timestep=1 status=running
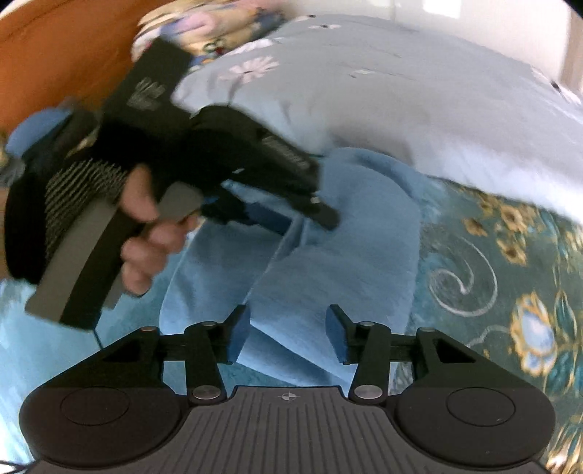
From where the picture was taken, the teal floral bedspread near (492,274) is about 221 mm away.
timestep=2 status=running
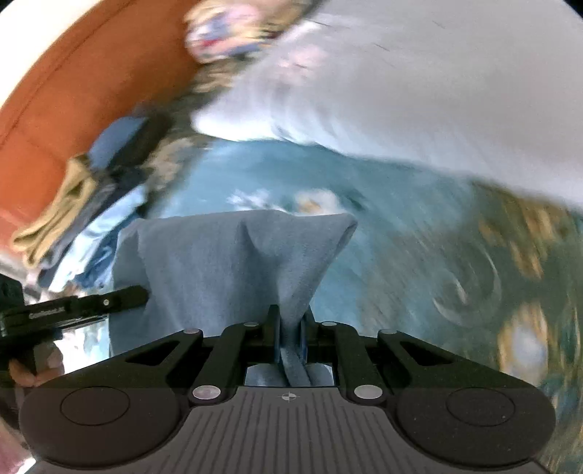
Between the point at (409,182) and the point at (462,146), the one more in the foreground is the point at (462,146).
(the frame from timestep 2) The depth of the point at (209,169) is 572 mm.
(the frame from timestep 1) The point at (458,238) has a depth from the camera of 251 mm.
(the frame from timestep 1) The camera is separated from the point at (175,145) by 135 mm.
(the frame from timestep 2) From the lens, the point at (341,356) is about 74 mm away.
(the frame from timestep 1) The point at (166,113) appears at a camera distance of 123 mm.
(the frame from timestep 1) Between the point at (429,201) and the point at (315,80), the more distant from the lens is the point at (315,80).
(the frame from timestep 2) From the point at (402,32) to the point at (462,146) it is 366 mm.
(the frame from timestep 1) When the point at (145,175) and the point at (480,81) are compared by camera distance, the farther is the point at (480,81).
